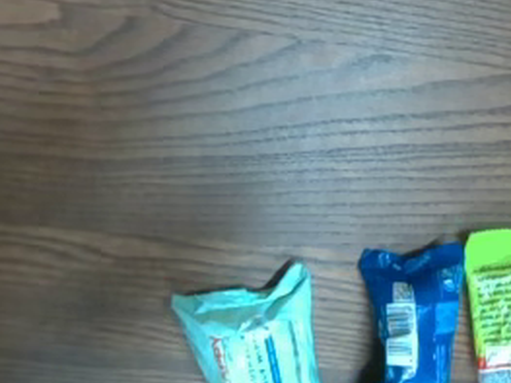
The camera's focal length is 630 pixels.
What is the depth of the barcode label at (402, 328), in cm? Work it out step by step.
Real size ≈ 3.6 cm
Edge pixels: (402, 302), (402, 366)
Size in pixels = 366 - 302 = 64 px
Distance from the camera = focal length × real size / size in pixels = 630 × 3.6 / 64 = 35.4 cm
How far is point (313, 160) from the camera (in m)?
0.37
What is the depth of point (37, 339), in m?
0.36
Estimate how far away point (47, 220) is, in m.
0.35
